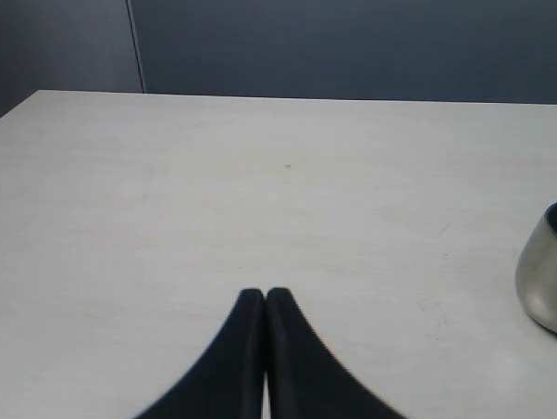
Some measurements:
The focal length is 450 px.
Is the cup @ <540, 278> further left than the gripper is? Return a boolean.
false

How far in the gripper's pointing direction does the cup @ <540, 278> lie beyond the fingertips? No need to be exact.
It's 7 in.

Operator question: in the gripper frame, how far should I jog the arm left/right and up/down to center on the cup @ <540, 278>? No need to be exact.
It's 8 in to the right and 4 in down in the gripper's frame.

